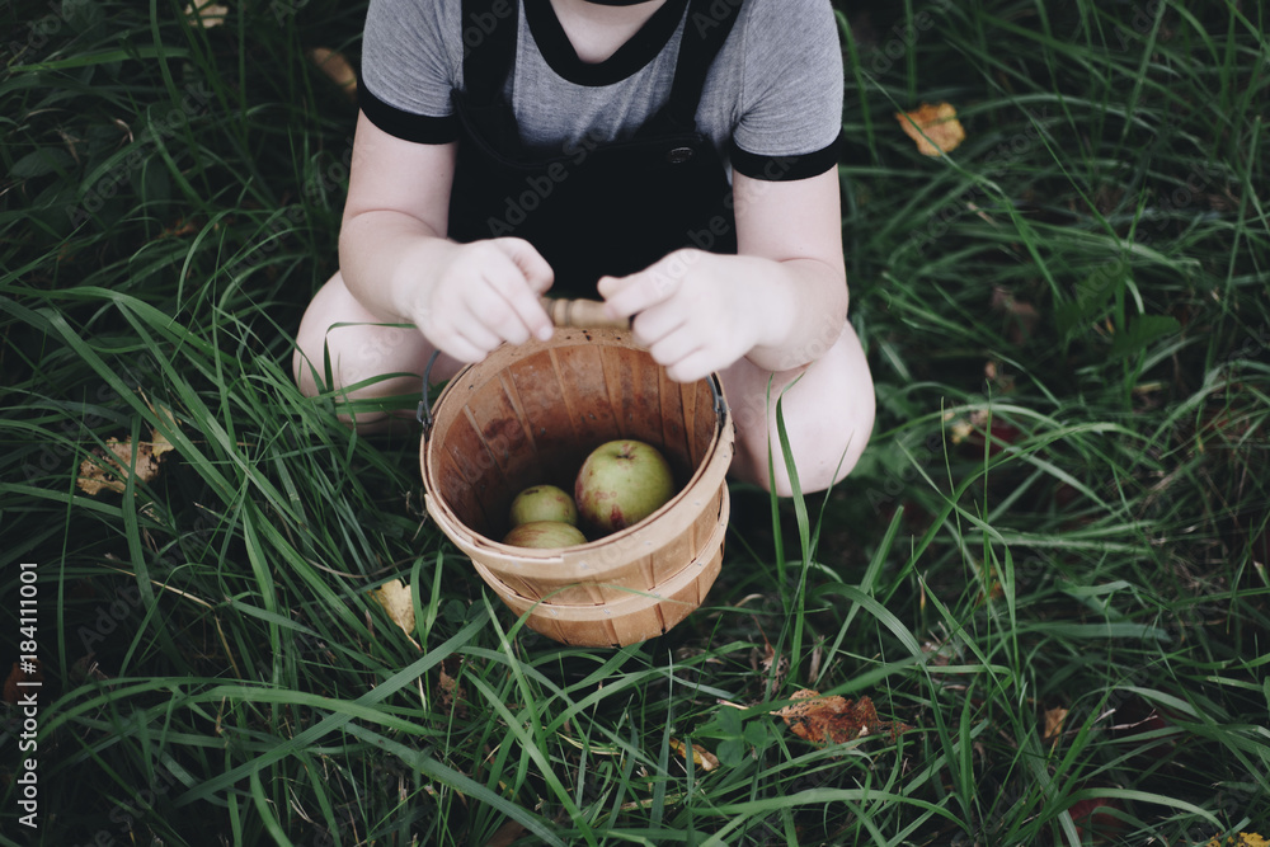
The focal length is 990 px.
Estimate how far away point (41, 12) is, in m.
1.060
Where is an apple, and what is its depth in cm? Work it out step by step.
Pixel: (622, 484)
Edges: (578, 508), (666, 461)
Apparent span = √((666 − 578)² + (508 − 461)²) = 100 px
Actual span ≈ 8.0 cm
Depth = focal length × actual span / apparent span = 990 × 8.0 / 100 = 79.2 cm
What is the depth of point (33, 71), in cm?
97.9
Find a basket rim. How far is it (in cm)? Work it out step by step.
Pixel: (589, 547)
Edges: (427, 507), (734, 443)
Apparent span = √((734 − 427)² + (507 − 443)²) = 314 px
Actual span ≈ 21.2 cm
Depth = focal length × actual span / apparent span = 990 × 21.2 / 314 = 66.8 cm
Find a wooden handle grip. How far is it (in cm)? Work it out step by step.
Pixel: (582, 314)
Edges: (542, 305), (630, 324)
Apparent span = √((630 − 542)² + (324 − 305)²) = 90 px
Actual span ≈ 6.4 cm
Depth = focal length × actual span / apparent span = 990 × 6.4 / 90 = 70.4 cm
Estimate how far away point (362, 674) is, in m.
0.856
